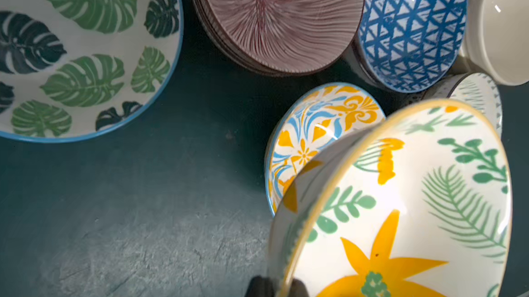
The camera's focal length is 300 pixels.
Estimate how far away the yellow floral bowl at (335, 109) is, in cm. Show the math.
Actual size ~ 9.4 cm
Edge pixels: (265, 174), (363, 90)
Size in pixels = sqrt((363 - 265)**2 + (174 - 90)**2) = 129 px
Distance from the camera = focal length * actual size / size in pixels = 300 * 9.4 / 129 = 21.9 cm
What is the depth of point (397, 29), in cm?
28.5
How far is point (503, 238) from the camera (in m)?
0.132
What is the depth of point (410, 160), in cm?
13.5
